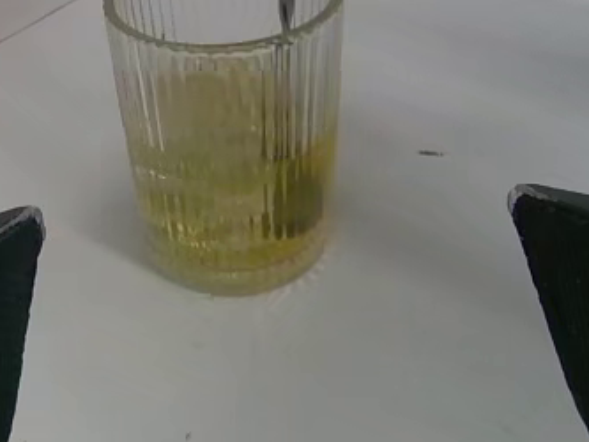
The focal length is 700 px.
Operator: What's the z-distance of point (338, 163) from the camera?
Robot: 0.280 m or so.
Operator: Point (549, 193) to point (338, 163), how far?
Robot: Close to 0.185 m.
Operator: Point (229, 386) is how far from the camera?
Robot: About 0.209 m from the camera.
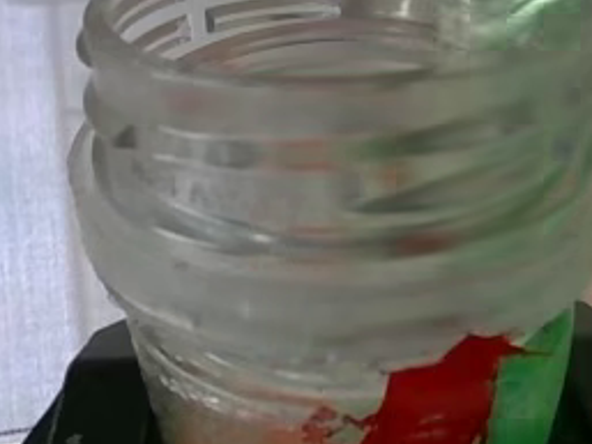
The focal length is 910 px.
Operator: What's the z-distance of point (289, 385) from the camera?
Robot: 0.060 m or so.
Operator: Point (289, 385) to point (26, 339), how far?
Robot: Close to 0.767 m.
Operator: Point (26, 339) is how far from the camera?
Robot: About 0.784 m from the camera.
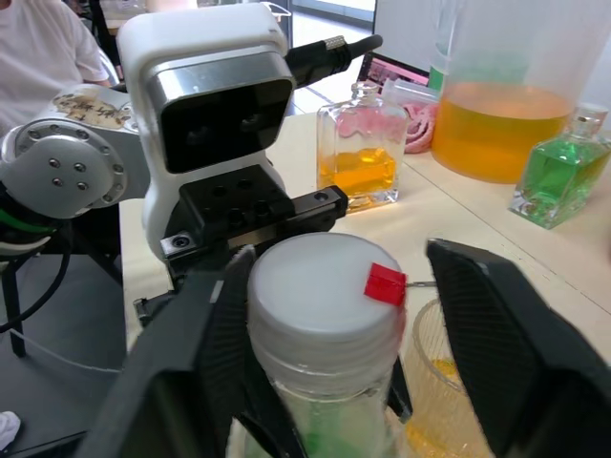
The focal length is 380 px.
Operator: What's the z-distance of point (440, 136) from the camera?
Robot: 0.547 m or so.
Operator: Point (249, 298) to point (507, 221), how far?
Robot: Close to 0.426 m.
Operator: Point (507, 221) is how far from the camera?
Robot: About 0.439 m from the camera.
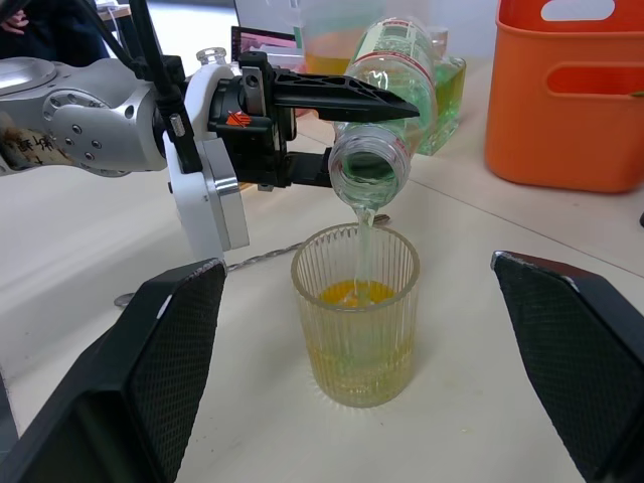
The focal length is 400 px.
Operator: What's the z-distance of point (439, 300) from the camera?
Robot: 0.302 m or so.
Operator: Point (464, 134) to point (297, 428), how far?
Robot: Close to 0.416 m.
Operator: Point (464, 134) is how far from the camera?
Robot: About 0.505 m from the camera.
